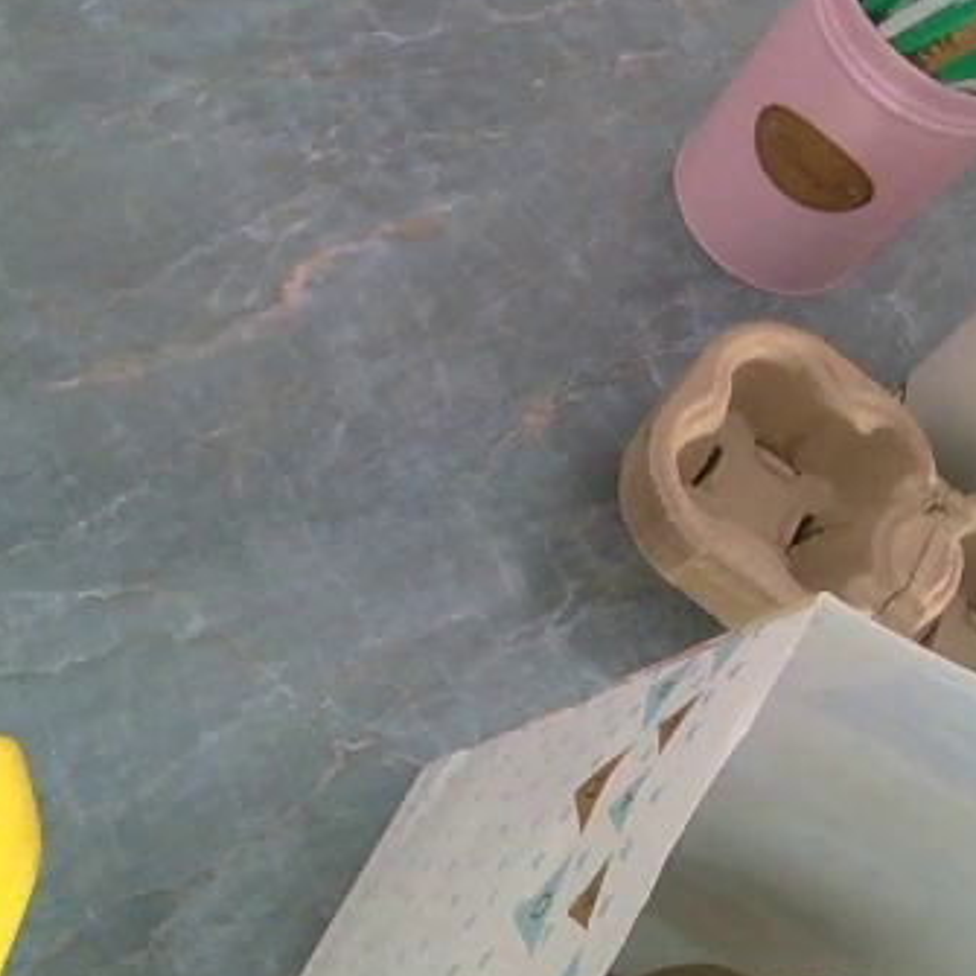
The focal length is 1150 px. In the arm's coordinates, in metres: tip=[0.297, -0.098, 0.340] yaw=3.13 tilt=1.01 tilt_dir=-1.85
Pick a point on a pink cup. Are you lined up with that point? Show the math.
Pink cup: pixel (828, 138)
Where the gripper would land if lowered vertically: (213, 913)
Gap right in the image ≈ 0.189 m
Gap up in the image ≈ 0.279 m
Image right, in the arm's axes = (cos(yaw), sin(yaw)) = (cos(3.13), sin(3.13)) = (-1.000, 0.012)
Image up, in the arm's axes = (-sin(yaw), cos(yaw)) = (-0.012, -1.000)
Move = gap right · image right + gap up · image up = 0.189 · (-1.000, 0.012) + 0.279 · (-0.012, -1.000) = (-0.192, -0.277) m
New position = tip + move = (0.297, -0.098) + (-0.192, -0.277) = (0.105, -0.375) m
Distance to move = √((-0.192)² + (-0.277)²) = 0.337 m
Lined up (within 0.02 m)? 0.337 ≥ 0.02, so no
